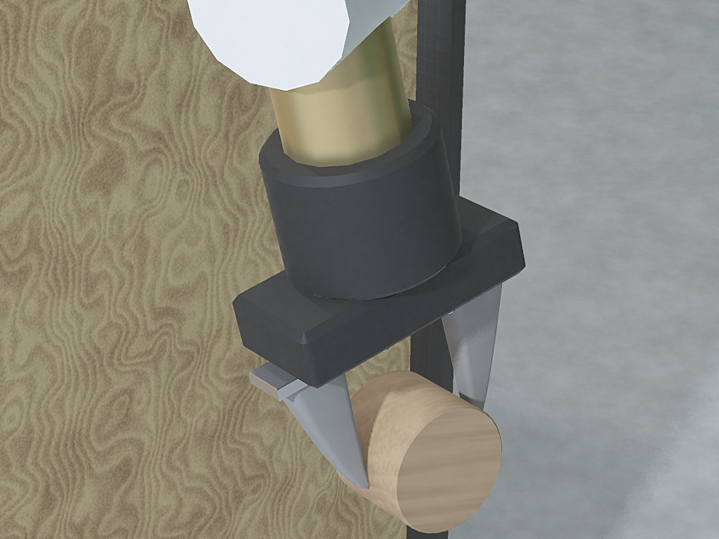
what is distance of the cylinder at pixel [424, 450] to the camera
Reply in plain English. From the lens, the cylinder at pixel [424, 450] is about 896 mm away.
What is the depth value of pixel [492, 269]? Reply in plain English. Pixel [492, 269] is at a depth of 882 mm.
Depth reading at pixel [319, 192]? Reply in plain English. The distance between the camera and pixel [319, 192] comes out to 825 mm.
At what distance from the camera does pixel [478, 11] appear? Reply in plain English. Along the camera's viewing axis, pixel [478, 11] is 3286 mm out.
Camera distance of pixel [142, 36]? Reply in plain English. The estimated depth of pixel [142, 36] from the camera is 1169 mm.
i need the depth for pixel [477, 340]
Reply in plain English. Measured from the camera, pixel [477, 340] is 916 mm away.
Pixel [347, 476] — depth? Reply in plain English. Pixel [347, 476] is at a depth of 900 mm.
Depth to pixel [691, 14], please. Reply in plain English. The z-distance from the camera to pixel [691, 14] is 3282 mm.
